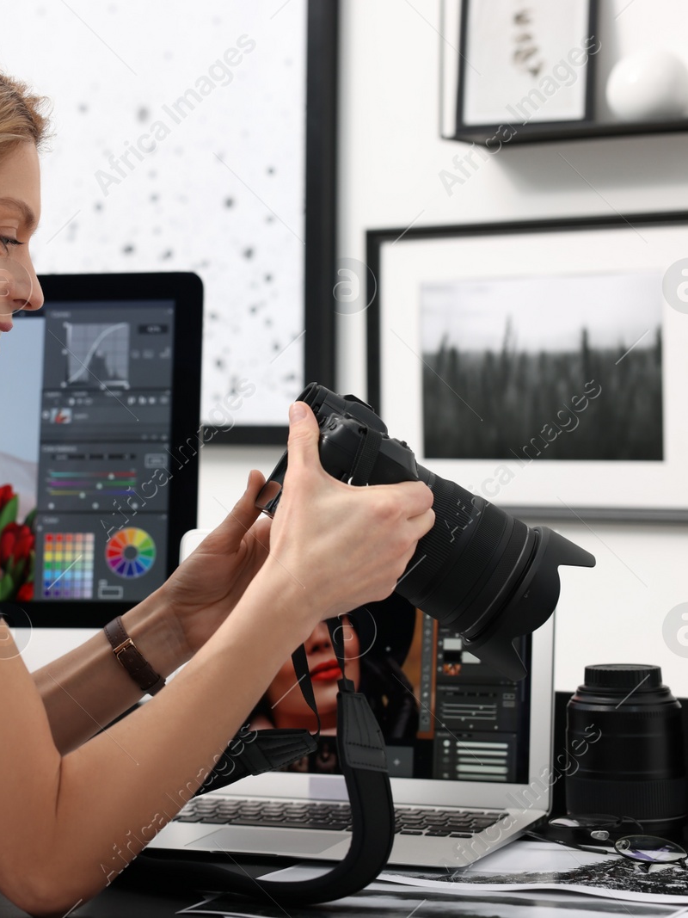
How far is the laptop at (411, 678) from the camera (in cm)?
114.0
